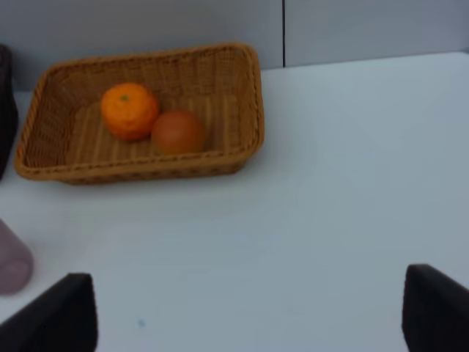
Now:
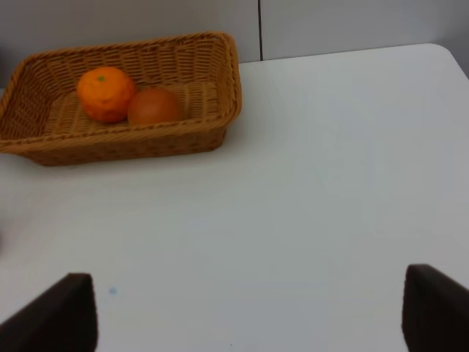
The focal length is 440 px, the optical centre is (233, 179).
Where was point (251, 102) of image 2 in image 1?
[273, 117]
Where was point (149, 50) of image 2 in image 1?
[170, 62]
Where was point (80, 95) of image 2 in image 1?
[104, 114]
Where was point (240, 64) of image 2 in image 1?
[262, 74]
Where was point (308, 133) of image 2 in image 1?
[329, 156]
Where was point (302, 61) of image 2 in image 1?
[326, 69]
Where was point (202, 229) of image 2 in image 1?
[224, 261]
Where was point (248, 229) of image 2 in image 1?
[269, 263]
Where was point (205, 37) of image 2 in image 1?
[227, 49]
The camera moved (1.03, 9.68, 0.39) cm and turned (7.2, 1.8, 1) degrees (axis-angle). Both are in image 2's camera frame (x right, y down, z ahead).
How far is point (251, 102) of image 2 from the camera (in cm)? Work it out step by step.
In image 1: (273, 117)
Lens distortion: small
With the camera's turn undone = (273, 117) rotated by (-7.2, -1.8, -1) degrees = (258, 172)
Disparity in y = 172 - 102 = 70 px
Pixels from centre = 172 - 179 = -7 px
Depth = (focal length × move down - pixels from centre × move ahead) / disparity = (440 × 9.68 - (-7) × 0.39) / 70 = (4259.2 - (-2.73)) / 70 = 4261.93 / 70 = 60.9 cm
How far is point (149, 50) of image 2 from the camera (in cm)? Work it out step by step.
In image 1: (170, 62)
Lens distortion: small
With the camera's turn undone = (170, 62) rotated by (-7.2, -1.8, -1) degrees = (156, 120)
Disparity in y = 120 - 50 = 70 px
Pixels from centre = 120 - 179 = -59 px
Depth = (focal length × move down - pixels from centre × move ahead) / disparity = (440 × 9.68 - (-59) × 0.39) / 70 = (4259.2 - (-23.01)) / 70 = 4282.21 / 70 = 61.2 cm
